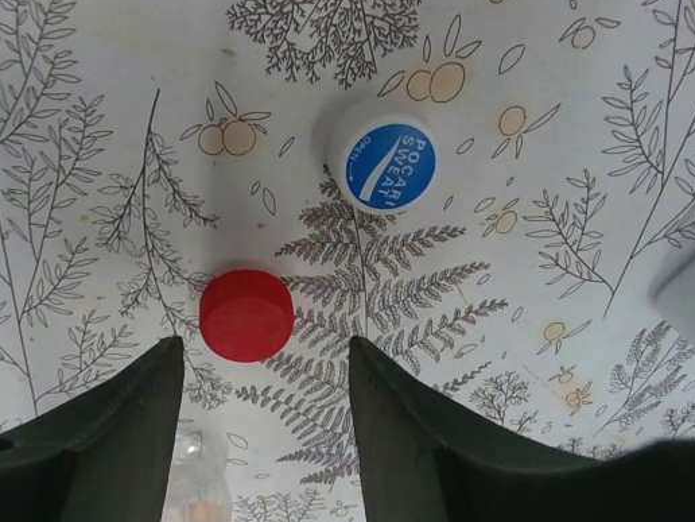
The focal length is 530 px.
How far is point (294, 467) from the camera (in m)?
0.23
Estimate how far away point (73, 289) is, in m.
0.18
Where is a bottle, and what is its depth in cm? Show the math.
Pixel: (381, 151)
Endpoints: (341, 116), (421, 196)
Apparent size = √((421 − 341)² + (196 − 116)²) = 113 px
Physical size ≈ 3.2 cm
Depth = focal length × physical size / apparent size = 530 × 3.2 / 113 = 15.0 cm
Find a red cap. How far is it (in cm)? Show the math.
Pixel: (247, 306)
Endpoints: (200, 316), (292, 316)
Apparent size = 292 − 200 = 92 px
Physical size ≈ 3.0 cm
Depth = focal length × physical size / apparent size = 530 × 3.0 / 92 = 17.3 cm
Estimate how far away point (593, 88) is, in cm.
14.9
